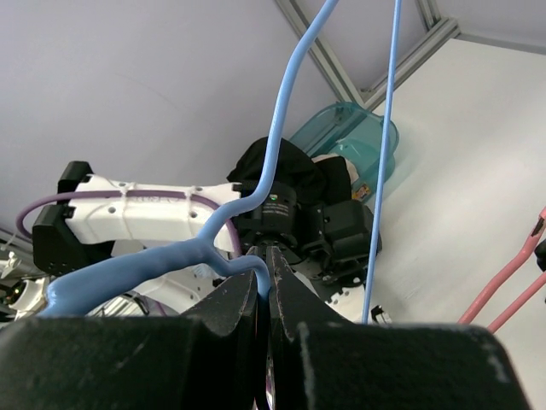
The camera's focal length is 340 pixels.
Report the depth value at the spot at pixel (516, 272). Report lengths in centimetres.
About 44.9 centimetres from the camera.
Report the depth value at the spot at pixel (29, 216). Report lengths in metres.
0.688 metres from the camera.
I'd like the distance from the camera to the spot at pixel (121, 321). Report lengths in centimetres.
Around 3.4 centimetres.
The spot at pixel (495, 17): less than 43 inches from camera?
yep
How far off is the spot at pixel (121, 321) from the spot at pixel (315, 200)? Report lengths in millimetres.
Roughly 567 millimetres.
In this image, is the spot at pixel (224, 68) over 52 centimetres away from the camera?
yep
